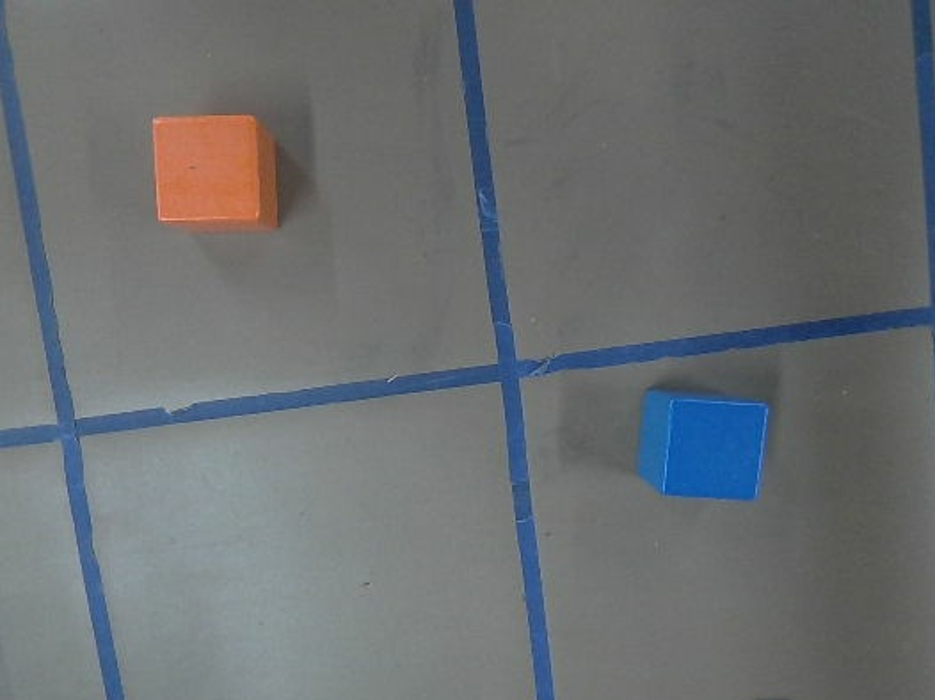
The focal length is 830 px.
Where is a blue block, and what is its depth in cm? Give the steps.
Pixel: (701, 443)
Opposite edges: (640, 440), (764, 452)
Size in pixels = √((764 - 640)² + (452 - 440)²) = 125 px
True size ≈ 6.3 cm
Depth = focal length · true size / size in pixels = 830 · 6.3 / 125 = 41.8 cm
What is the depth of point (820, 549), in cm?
46.1
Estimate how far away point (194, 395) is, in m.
0.45
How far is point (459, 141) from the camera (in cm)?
43.3
